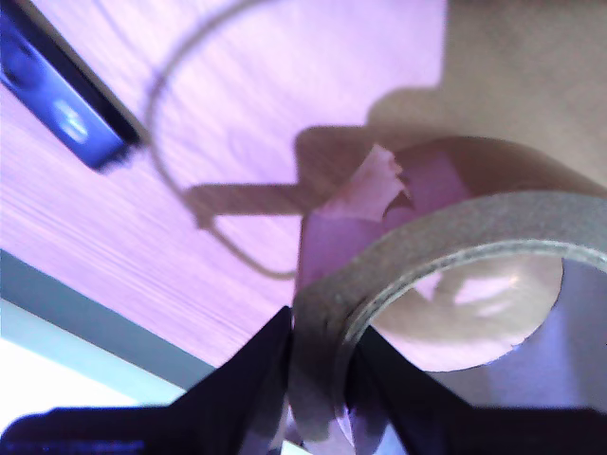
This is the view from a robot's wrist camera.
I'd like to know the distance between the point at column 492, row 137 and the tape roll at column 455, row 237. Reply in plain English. Measured point to point, the point at column 492, row 137 and the tape roll at column 455, row 237 are 0.070 m apart.
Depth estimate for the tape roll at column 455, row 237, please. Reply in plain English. The depth of the tape roll at column 455, row 237 is 0.092 m.
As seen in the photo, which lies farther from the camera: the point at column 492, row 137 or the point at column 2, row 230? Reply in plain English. Between the point at column 492, row 137 and the point at column 2, row 230, the one lying at greater depth is the point at column 2, row 230.
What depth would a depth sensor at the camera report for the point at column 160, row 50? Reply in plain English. In this image, the depth of the point at column 160, row 50 is roughly 0.133 m.
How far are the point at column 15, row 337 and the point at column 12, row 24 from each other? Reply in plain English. The estimated distance from the point at column 12, row 24 to the point at column 15, row 337 is 0.154 m.
